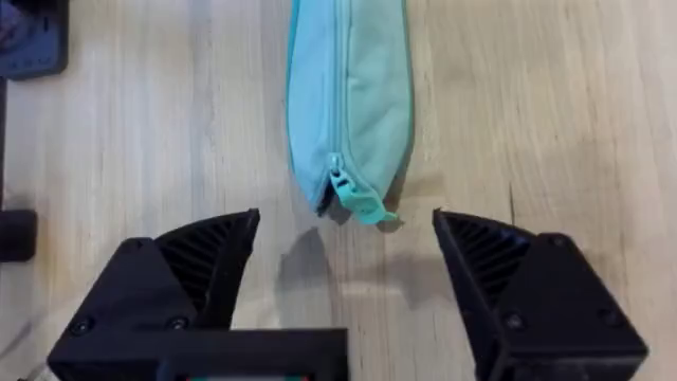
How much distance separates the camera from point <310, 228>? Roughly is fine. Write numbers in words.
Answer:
Three hundred one millimetres.
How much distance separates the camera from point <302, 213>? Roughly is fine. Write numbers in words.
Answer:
Three hundred three millimetres.
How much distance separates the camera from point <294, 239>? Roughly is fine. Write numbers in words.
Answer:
Three hundred two millimetres.
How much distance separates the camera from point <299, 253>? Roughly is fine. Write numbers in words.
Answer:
Three hundred millimetres.
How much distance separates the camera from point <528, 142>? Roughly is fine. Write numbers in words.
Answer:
Two hundred seventy-three millimetres.
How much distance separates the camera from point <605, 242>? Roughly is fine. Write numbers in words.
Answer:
Two hundred fifty-seven millimetres.
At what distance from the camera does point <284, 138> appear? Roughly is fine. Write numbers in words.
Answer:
Three hundred thirteen millimetres.
